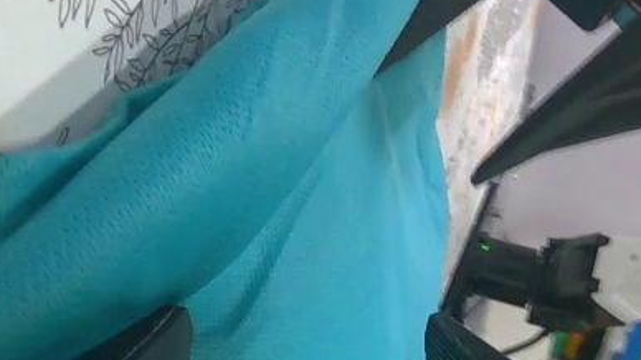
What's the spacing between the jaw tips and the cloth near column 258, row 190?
3.2 cm
